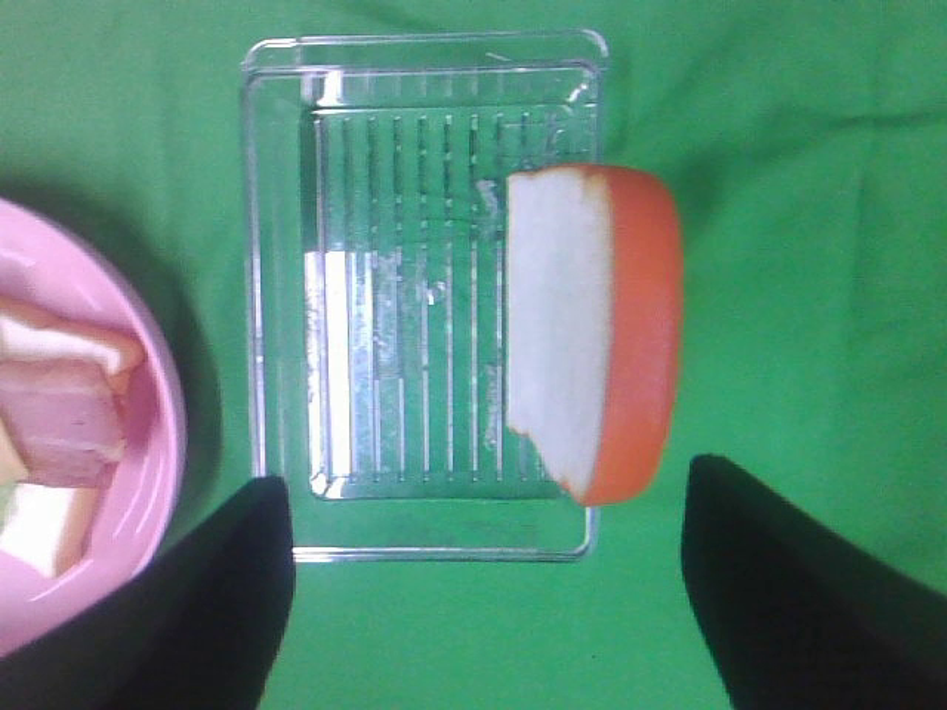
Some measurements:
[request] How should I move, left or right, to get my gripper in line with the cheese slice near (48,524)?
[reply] Left
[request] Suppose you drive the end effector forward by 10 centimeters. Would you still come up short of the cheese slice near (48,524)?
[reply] Yep
